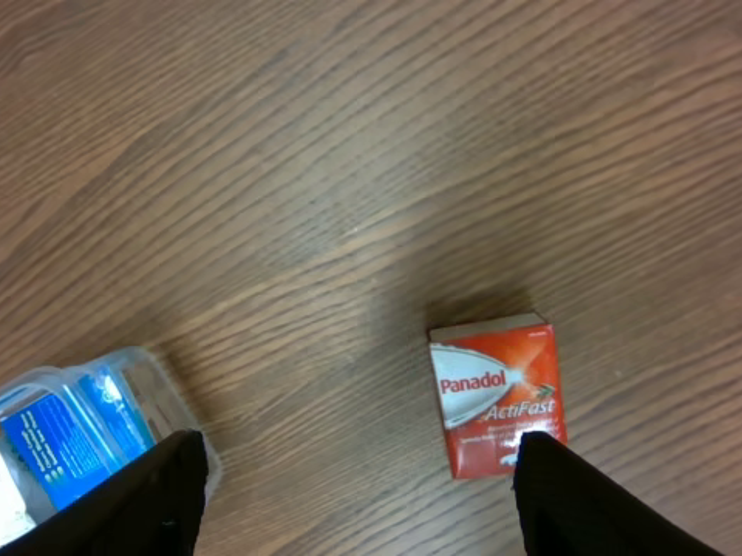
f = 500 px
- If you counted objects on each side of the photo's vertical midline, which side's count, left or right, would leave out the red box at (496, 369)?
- Left
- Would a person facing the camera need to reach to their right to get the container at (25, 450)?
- Yes
